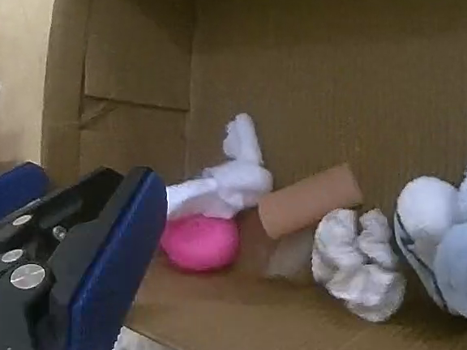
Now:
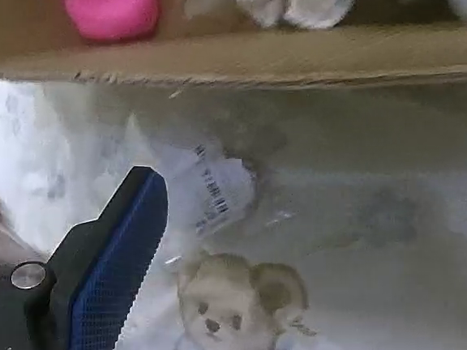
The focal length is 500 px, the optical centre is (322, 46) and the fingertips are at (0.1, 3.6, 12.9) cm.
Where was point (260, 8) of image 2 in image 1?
[331, 284]
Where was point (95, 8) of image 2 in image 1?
[184, 243]
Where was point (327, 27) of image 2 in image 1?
[379, 322]
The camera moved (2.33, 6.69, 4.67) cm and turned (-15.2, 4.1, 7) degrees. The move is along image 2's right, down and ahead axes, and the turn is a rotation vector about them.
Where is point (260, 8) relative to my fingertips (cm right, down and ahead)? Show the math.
In image 1: (331, 284)
Lens distortion: too large to triangulate
Estimated depth: about 19.4 cm
Right of the camera = (x - centre x) * depth / focal length = (260 - 322) * 19.4 / 500 = -2.4 cm
Down from the camera = (y - centre y) * depth / focal length = (8 - 46) * 19.4 / 500 = -1.5 cm
From the fingertips = (right, down, depth) - fingertips = (-2.4, -1.5, 19.4) - (0.1, 3.6, 12.9) = (-2.5, -5.1, 6.5) cm
Between the fingers? no
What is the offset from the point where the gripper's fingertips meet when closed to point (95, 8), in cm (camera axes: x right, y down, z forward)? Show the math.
In image 1: (184, 243)
Lens distortion: too large to triangulate
Estimated depth: about 21.8 cm
Right of the camera: about -10.7 cm
Down from the camera: about -1.8 cm
From the fingertips = (right, down, depth) - fingertips = (-10.7, -1.8, 21.8) - (0.1, 3.6, 12.9) = (-10.8, -5.4, 8.9) cm
Between the fingers? no
